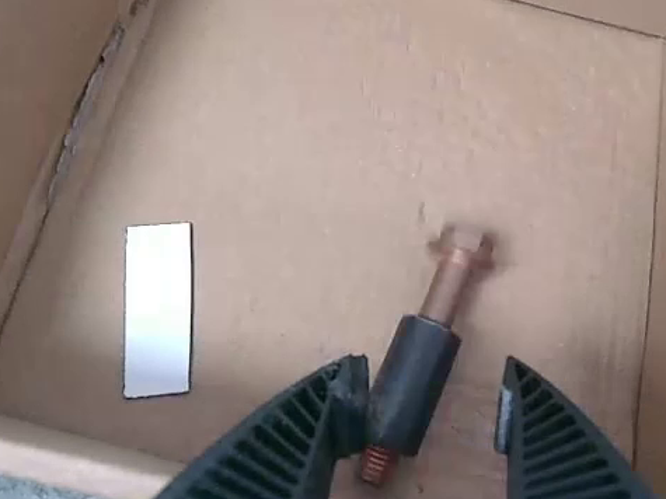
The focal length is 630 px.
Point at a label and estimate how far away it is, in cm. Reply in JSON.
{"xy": [159, 309], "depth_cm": 18.0}
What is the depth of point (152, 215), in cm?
18.9
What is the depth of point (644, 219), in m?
0.21
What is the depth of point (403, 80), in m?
0.21
